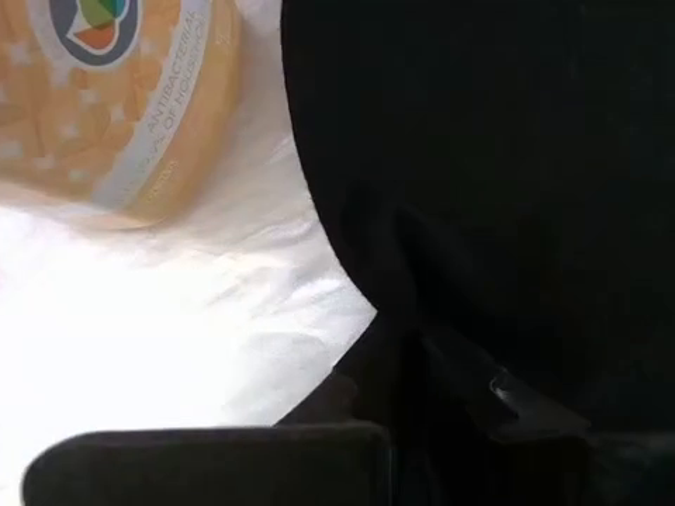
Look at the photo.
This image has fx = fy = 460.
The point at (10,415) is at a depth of 0.134 m.
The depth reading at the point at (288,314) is 0.117 m.
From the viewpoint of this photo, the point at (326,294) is 0.115 m away.
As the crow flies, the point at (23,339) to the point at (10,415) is 0.022 m.
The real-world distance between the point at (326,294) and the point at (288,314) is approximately 0.011 m.
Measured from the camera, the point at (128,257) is 0.127 m away.
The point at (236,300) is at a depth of 0.120 m.
